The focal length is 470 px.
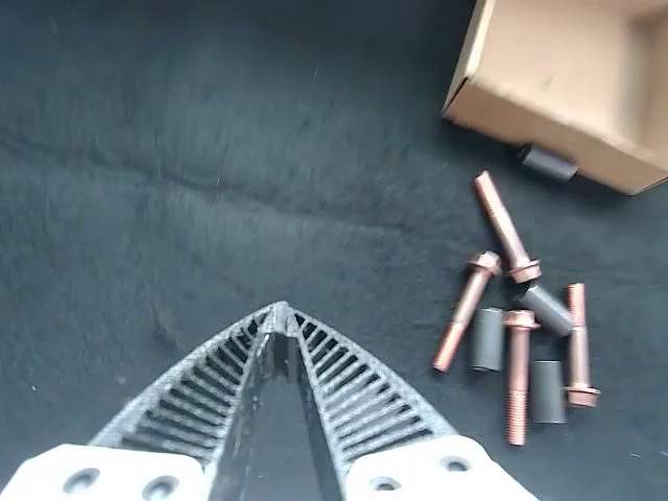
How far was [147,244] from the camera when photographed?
251 millimetres

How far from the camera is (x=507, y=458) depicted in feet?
0.82

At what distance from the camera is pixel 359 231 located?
0.886 ft

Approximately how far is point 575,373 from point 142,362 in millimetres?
229

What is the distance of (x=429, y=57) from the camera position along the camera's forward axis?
0.31 metres

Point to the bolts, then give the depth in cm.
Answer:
(516, 376), 25.4 cm

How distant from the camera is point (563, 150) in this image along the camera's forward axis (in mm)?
294

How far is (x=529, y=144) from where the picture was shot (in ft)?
0.97

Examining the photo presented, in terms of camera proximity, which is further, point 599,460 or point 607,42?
point 607,42

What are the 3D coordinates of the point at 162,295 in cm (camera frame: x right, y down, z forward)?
(-8.3, 2.7, 24.5)

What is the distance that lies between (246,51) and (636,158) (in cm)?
23.8

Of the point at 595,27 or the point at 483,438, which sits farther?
the point at 595,27

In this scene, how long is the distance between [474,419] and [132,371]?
178 millimetres

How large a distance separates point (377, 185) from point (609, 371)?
0.561 feet

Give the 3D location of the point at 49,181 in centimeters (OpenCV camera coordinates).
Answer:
(-14.5, -3.3, 25.2)

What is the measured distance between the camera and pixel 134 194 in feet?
0.84

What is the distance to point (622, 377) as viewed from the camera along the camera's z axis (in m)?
0.28
